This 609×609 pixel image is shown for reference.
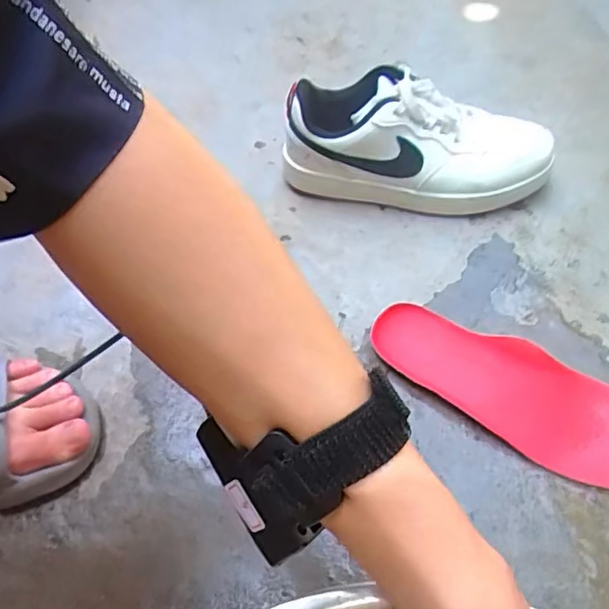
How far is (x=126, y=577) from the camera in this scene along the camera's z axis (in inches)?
15.91

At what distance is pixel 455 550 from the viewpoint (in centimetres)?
19.5

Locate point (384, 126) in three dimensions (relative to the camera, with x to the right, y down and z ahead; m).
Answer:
(0.074, -0.164, 0.532)

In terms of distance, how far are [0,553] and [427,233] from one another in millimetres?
451

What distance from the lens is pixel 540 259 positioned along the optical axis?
54.2cm

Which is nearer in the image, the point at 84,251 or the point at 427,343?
the point at 84,251

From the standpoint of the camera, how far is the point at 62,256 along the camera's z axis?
0.217m

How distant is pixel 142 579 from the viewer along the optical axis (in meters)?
0.402

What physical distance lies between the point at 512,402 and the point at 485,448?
0.138ft

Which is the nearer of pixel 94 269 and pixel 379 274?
pixel 94 269

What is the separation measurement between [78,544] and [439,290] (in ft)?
1.199

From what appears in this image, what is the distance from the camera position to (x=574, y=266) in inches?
21.24

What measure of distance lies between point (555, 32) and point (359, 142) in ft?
1.137

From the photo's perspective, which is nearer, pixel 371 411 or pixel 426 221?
pixel 371 411

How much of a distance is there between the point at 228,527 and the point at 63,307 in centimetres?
26.6

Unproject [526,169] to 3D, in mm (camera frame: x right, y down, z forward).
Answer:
(212, -129, 548)

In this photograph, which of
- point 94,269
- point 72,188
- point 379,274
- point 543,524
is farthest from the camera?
point 379,274

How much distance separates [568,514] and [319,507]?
28.1 cm

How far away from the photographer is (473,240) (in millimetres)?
560

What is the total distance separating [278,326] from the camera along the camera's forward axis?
200mm

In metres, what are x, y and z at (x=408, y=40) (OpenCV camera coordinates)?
(0.139, -0.352, 0.766)

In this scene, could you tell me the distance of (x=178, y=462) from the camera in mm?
452

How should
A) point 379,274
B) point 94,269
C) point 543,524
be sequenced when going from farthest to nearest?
point 379,274 > point 543,524 > point 94,269
